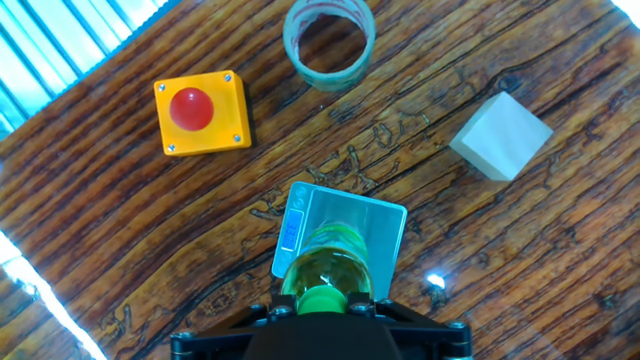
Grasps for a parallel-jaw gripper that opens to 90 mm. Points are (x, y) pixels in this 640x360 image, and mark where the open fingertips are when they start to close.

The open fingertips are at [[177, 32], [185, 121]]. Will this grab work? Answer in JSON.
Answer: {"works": false, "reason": "finger_hits_object"}

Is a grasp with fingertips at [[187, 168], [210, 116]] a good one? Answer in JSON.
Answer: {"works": false, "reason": "blocked"}

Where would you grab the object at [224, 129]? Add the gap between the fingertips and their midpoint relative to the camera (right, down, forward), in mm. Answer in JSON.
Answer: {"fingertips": [[198, 73], [208, 161]], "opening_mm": 90, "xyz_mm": [-122, -70, 459]}

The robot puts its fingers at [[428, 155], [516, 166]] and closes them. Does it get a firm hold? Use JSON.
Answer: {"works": false, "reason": "finger_hits_object"}

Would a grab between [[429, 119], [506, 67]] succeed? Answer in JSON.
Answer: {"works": false, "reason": "slips"}

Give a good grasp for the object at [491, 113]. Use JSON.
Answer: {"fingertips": [[464, 112], [528, 164]]}

